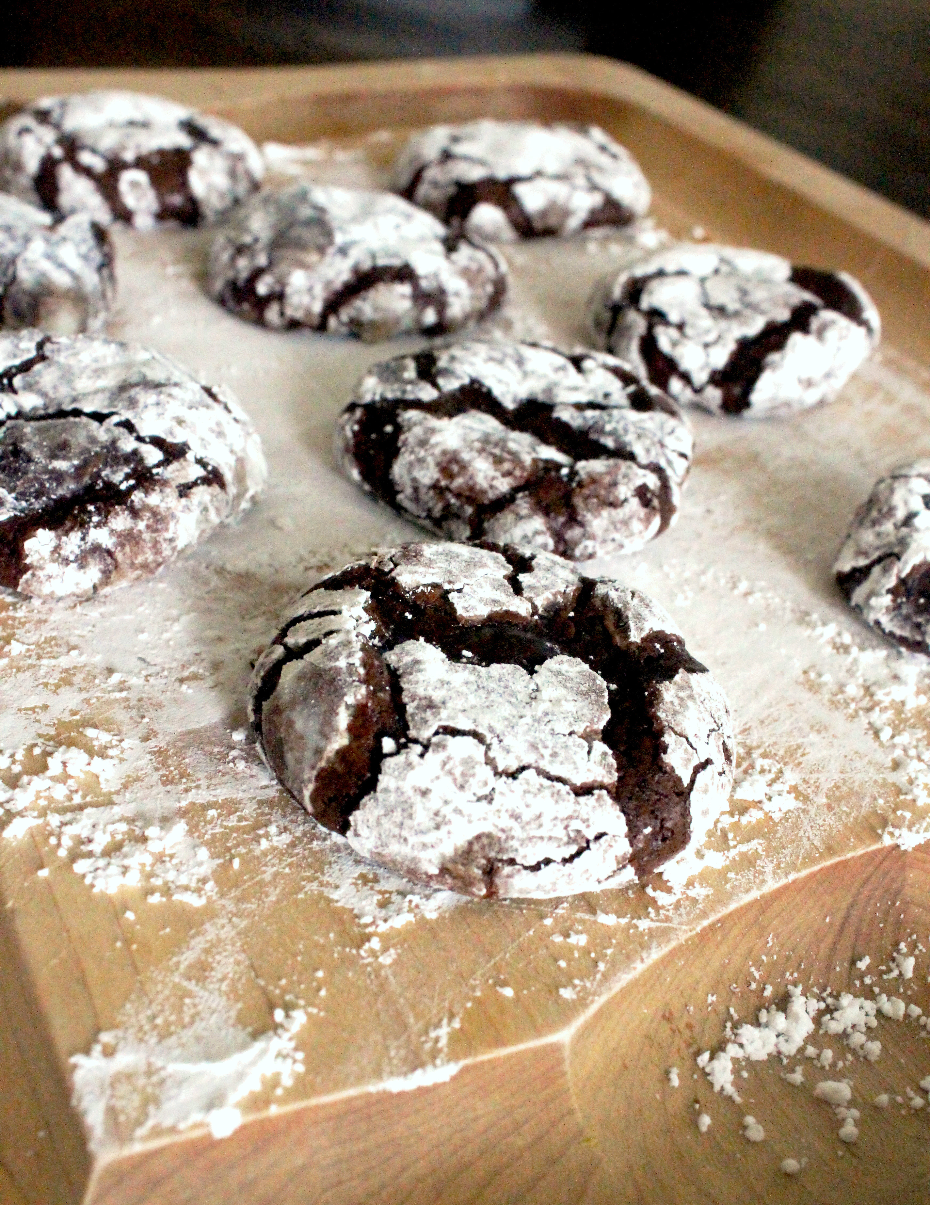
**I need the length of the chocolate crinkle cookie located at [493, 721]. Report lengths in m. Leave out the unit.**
0.064

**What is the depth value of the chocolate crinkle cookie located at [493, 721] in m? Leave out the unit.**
0.206

